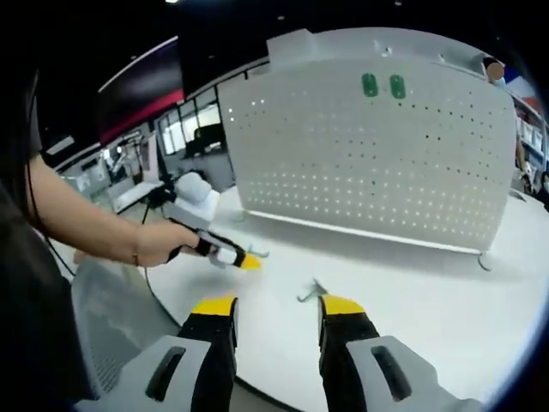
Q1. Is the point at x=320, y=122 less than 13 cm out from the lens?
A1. No.

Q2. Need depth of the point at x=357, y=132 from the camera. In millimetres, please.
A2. Roughly 290 mm.

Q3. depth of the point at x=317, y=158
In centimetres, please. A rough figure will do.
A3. It's roughly 36 cm from the lens.

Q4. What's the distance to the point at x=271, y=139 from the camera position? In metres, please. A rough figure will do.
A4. 0.39 m or so.

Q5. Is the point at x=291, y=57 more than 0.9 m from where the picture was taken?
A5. Yes.

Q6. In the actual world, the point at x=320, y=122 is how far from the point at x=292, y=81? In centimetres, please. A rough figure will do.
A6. I get 11 cm.

